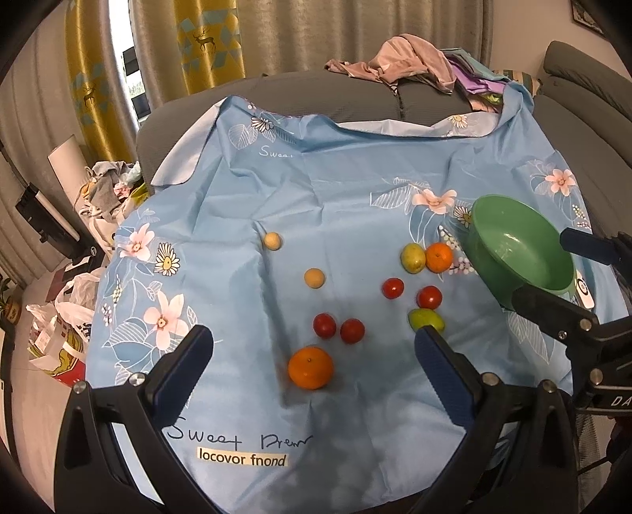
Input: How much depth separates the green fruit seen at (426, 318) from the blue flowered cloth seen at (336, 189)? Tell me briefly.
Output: My estimate is 19.4 cm.
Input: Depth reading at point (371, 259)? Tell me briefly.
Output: Approximately 34.7 cm.
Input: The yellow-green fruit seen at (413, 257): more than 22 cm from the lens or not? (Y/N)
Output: Y.
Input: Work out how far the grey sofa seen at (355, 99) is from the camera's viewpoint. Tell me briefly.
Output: Approximately 55.1 cm.
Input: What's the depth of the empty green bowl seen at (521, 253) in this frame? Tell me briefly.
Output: 32.8 cm from the camera.
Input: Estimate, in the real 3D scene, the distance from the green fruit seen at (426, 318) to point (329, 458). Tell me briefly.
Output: 18.2 cm
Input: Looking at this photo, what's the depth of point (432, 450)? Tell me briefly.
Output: I'd say 16.9 cm.
